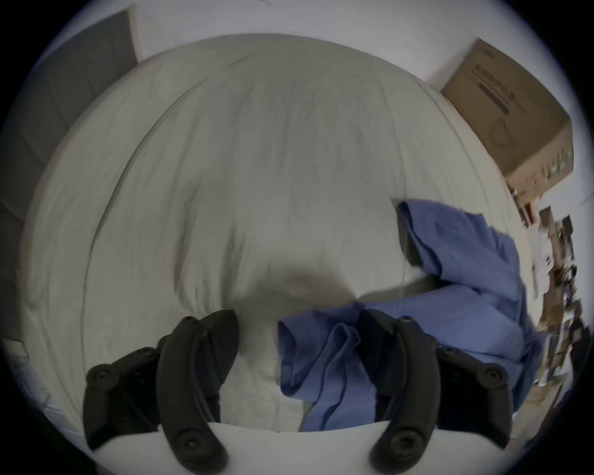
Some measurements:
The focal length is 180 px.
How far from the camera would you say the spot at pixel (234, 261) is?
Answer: 0.094 metres
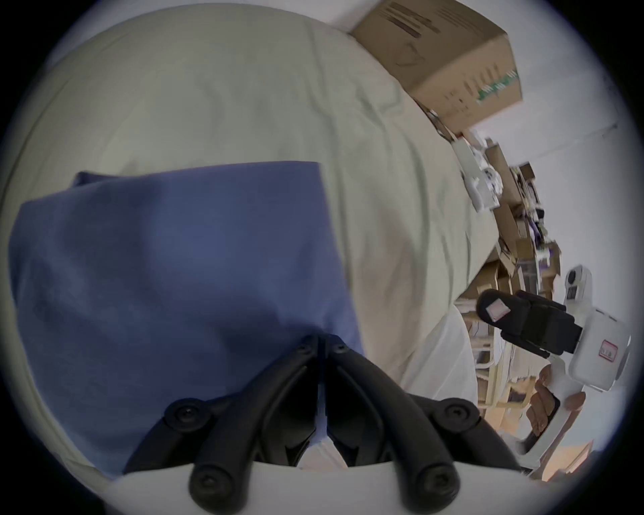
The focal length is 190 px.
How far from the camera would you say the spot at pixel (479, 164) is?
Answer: 0.473 metres
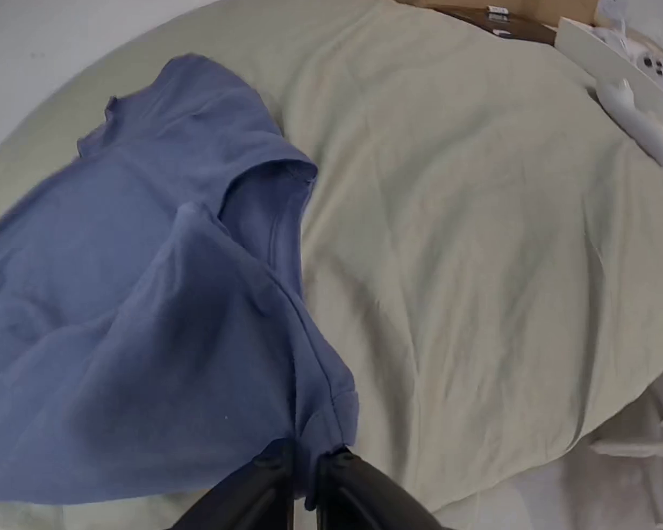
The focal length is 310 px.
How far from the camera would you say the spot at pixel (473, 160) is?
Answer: 0.192 metres
